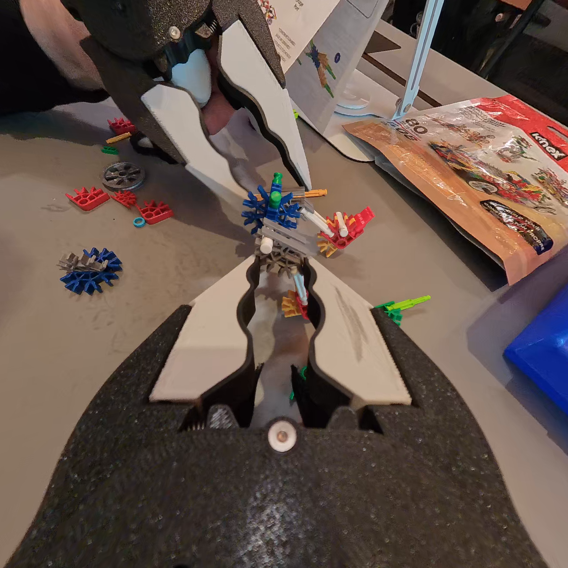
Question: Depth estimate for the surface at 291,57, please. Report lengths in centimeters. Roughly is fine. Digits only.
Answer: 17

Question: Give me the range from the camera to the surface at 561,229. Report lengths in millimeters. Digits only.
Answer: 231

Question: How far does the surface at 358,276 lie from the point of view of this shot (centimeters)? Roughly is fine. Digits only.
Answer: 20

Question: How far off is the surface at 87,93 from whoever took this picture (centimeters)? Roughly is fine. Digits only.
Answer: 23

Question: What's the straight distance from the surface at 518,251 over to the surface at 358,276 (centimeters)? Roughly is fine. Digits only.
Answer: 14

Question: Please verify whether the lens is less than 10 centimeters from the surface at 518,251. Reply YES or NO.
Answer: NO

